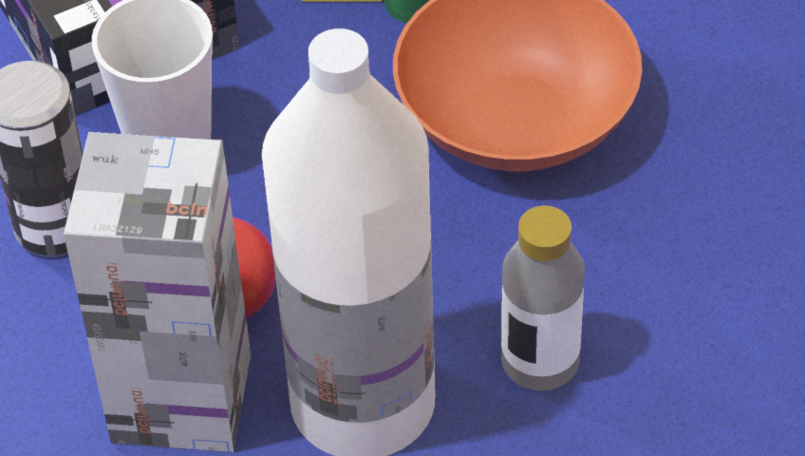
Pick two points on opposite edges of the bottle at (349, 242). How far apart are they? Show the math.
True span ≈ 8.5 cm
Endpoints: (272, 244), (430, 240)
Apparent span = sqrt((430 - 272)^2 + (244 - 240)^2) = 158 px
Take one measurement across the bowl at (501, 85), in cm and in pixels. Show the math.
True span ≈ 15.6 cm
Endpoints: (396, 85), (639, 85)
Apparent span = 639 - 396 = 243 px
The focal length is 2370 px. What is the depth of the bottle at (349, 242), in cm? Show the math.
Distance from the camera = focal length * true span / apparent span = 2370 * 8.5 / 158 = 127.5 cm
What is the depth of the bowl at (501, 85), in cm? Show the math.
Distance from the camera = focal length * true span / apparent span = 2370 * 15.6 / 243 = 152.1 cm
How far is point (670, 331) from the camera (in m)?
1.459
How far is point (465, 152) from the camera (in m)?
1.488
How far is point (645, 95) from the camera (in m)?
1.578
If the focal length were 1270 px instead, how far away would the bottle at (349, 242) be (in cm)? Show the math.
Distance from the camera = focal length * true span / apparent span = 1270 * 8.5 / 158 = 68.3 cm
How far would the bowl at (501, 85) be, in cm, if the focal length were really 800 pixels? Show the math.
Distance from the camera = focal length * true span / apparent span = 800 * 15.6 / 243 = 51.4 cm
